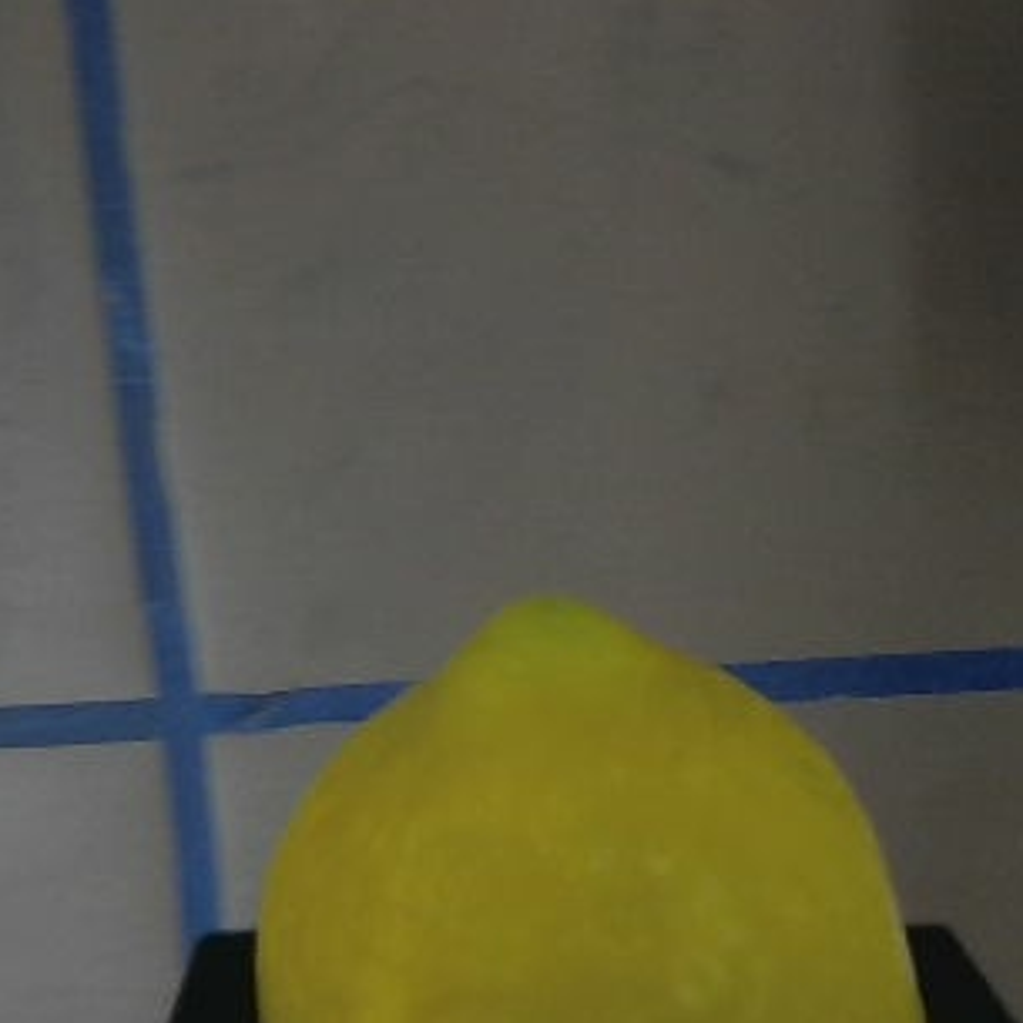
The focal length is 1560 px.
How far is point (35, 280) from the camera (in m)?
0.332
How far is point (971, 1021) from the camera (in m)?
0.132
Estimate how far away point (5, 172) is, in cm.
32.7
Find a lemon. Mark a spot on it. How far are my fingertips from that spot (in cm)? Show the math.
Where the fingertips would meet: at (571, 1007), depth: about 16.0 cm
Lemon: at (588, 981), depth: about 12.7 cm
Ahead = object depth - fingertip depth = 12.7 - 16.0 = -3.3 cm
Right of the fingertips: about -0.1 cm
Down from the fingertips: about -1.4 cm
Distance = sqrt(ahead^2 + right^2 + down^2) = sqrt((-3.3)^2 + (-0.1)^2 + (-1.4)^2) = 3.6 cm
